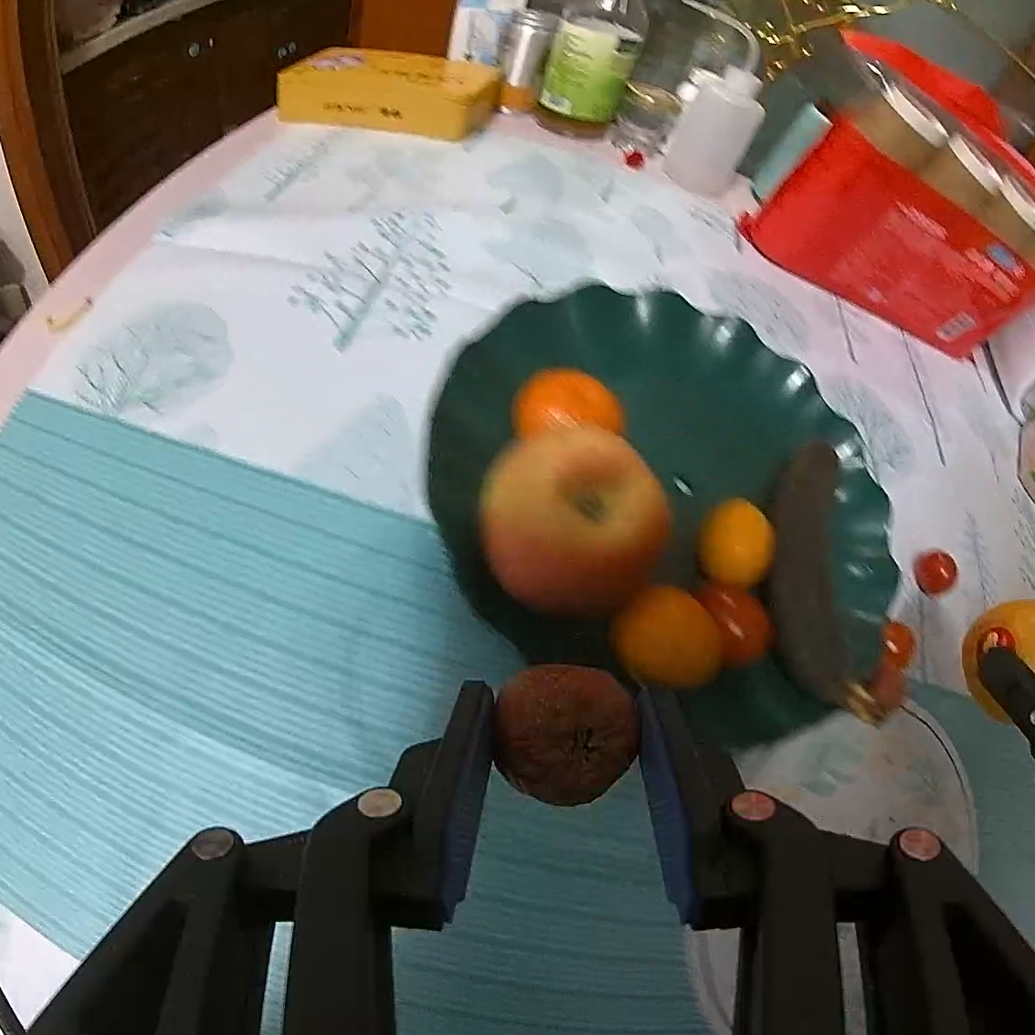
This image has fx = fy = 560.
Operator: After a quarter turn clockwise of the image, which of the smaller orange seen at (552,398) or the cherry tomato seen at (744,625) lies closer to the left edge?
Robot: the cherry tomato
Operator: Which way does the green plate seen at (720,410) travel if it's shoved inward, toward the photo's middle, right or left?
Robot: left
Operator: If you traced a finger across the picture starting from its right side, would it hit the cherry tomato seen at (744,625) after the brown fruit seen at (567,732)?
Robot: no
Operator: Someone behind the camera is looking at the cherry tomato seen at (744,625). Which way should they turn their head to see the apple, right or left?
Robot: left
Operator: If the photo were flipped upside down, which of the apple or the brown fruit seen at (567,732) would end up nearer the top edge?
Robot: the brown fruit
